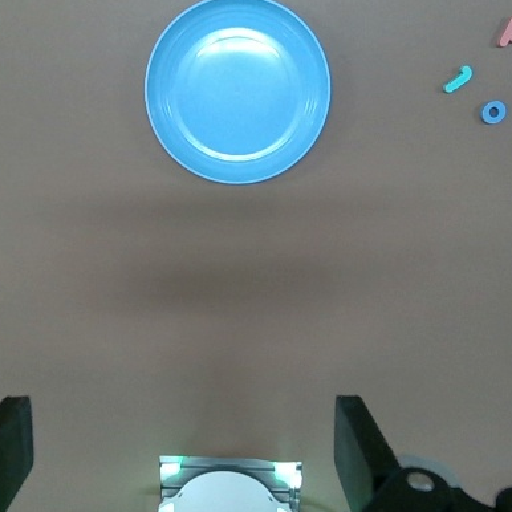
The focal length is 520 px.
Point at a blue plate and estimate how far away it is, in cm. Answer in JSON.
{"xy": [239, 88], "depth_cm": 56.4}
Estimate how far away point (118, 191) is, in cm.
60.7
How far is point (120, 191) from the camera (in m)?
0.607
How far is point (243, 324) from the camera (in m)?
0.644
